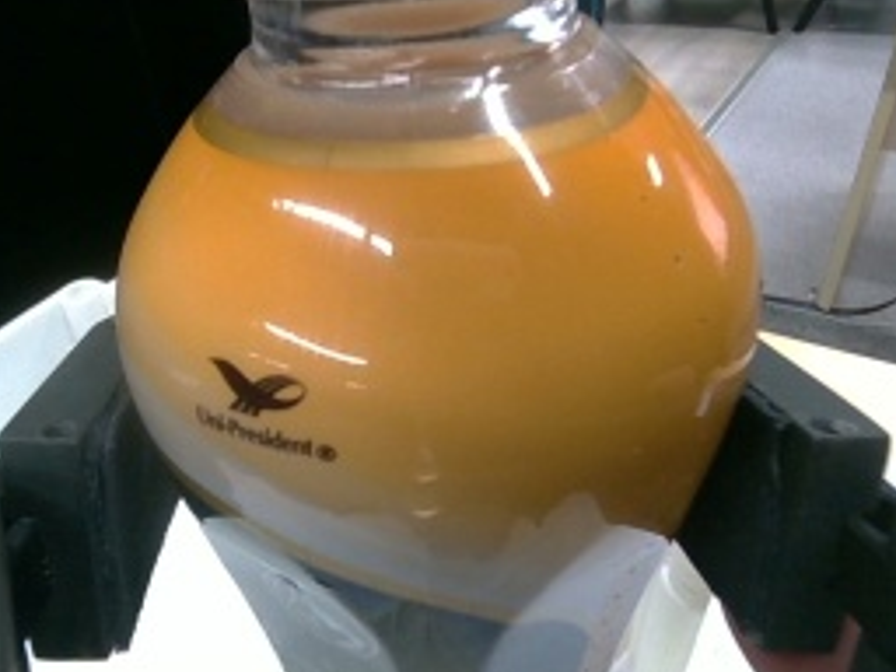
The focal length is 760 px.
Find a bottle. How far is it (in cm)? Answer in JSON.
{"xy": [435, 281], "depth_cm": 6.0}
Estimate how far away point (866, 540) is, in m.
0.071
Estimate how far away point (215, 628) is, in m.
0.292
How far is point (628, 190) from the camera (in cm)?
6.3
